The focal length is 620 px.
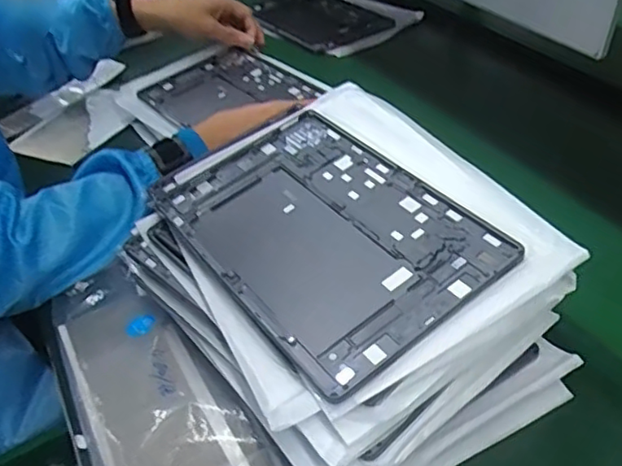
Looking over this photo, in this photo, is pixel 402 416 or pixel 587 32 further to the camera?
pixel 587 32

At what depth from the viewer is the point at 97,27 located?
0.830 metres

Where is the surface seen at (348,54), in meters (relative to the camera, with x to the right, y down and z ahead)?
(0.058, -0.273, 0.952)

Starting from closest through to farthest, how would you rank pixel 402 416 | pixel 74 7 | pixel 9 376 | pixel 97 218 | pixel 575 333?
pixel 402 416
pixel 575 333
pixel 97 218
pixel 9 376
pixel 74 7

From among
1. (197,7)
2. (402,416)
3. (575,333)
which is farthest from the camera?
(197,7)

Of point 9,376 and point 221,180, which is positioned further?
point 9,376

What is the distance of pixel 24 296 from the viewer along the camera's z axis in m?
0.568

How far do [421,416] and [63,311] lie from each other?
1.188 feet

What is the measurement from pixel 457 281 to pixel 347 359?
9.1 centimetres

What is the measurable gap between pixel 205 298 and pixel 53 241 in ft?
0.683

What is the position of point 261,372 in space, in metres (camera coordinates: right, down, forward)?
(-0.032, 0.090, 0.400)

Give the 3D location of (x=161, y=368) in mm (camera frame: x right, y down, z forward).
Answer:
(-117, 106, 487)

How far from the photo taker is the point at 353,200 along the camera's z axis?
48.7 centimetres

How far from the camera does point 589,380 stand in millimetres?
453

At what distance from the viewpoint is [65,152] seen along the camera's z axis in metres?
0.900

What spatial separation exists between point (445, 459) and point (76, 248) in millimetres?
380

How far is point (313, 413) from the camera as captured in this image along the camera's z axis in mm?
374

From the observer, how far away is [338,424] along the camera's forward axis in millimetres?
367

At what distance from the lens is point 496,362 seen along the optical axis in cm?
41.4

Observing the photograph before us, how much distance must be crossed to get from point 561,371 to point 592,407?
32mm

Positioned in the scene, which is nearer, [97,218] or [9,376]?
[97,218]

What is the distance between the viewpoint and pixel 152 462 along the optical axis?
0.421m

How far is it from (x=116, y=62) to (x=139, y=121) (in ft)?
0.443
